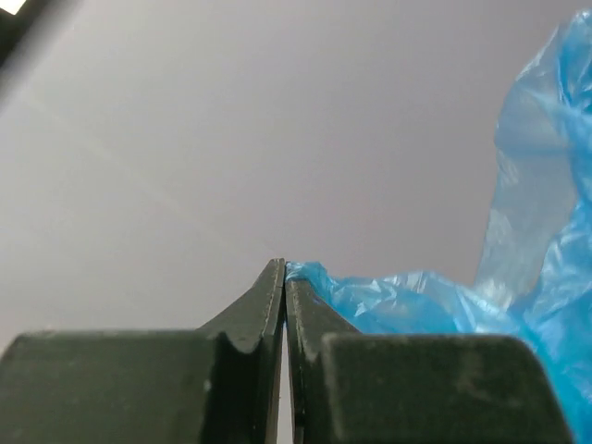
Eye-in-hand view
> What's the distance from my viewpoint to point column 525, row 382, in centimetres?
3.1 centimetres
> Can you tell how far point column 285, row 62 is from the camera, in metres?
0.630 metres
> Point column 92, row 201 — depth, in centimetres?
63.3 centimetres
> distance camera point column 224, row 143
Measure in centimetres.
64.0 centimetres
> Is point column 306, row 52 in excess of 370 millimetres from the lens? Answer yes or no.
yes
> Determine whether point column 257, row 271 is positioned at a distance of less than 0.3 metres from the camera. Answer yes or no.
no
